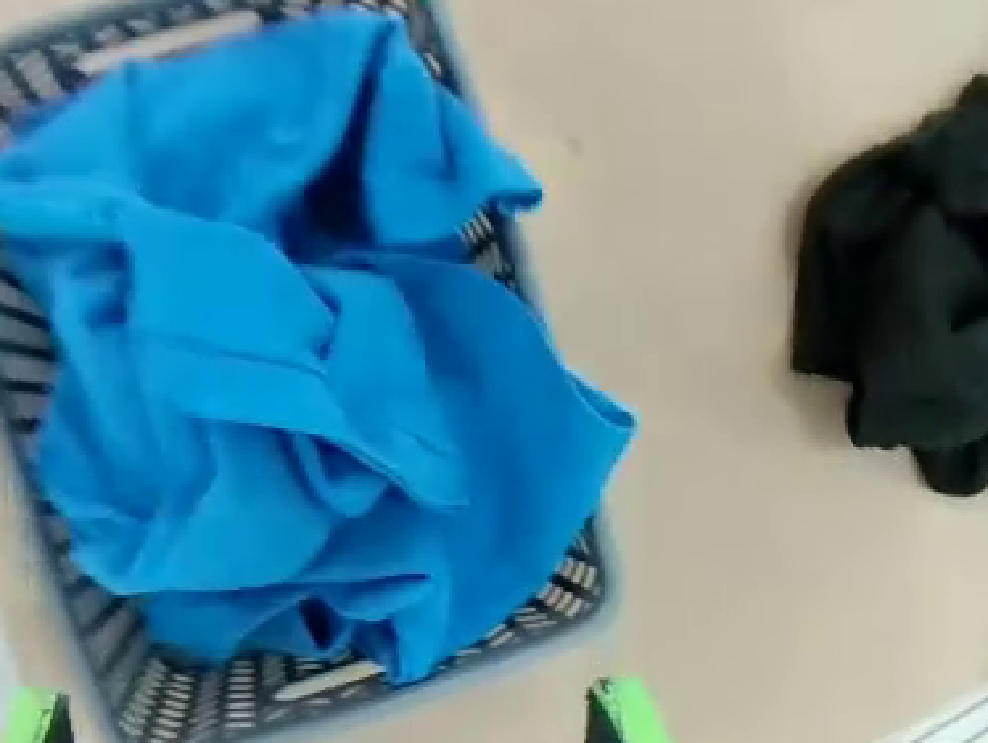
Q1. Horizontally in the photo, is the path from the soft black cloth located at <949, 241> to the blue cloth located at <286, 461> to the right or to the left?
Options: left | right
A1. left

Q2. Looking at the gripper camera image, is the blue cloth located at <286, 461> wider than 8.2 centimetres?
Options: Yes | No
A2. Yes

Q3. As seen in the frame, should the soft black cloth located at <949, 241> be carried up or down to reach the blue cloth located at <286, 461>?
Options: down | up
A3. down

